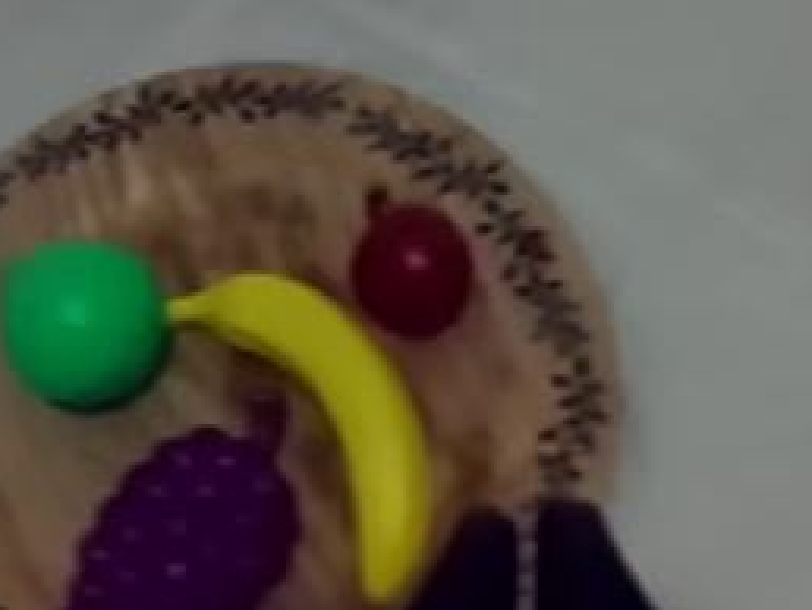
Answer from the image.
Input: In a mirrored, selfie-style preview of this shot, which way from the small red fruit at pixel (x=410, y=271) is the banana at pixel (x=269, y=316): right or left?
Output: right
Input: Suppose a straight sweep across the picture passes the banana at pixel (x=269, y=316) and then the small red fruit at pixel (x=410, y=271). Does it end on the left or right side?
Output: right
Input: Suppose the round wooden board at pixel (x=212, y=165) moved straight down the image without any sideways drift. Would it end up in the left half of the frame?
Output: yes
